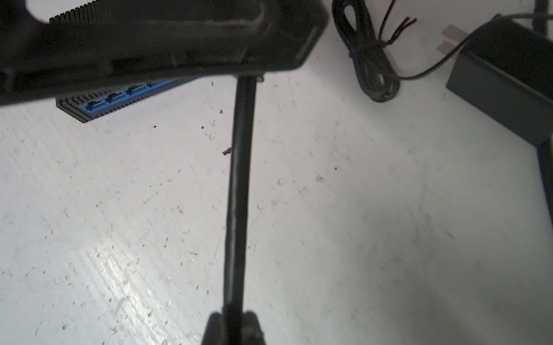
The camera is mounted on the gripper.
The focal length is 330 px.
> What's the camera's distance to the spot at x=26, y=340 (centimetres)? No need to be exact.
approximately 19 centimetres
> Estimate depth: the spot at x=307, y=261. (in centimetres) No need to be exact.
approximately 19 centimetres
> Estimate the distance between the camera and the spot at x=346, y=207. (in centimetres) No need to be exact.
approximately 19 centimetres
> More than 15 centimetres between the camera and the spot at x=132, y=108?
yep
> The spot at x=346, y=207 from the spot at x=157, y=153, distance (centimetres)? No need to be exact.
approximately 12 centimetres
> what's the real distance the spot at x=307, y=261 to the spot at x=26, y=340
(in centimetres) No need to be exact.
approximately 17 centimetres
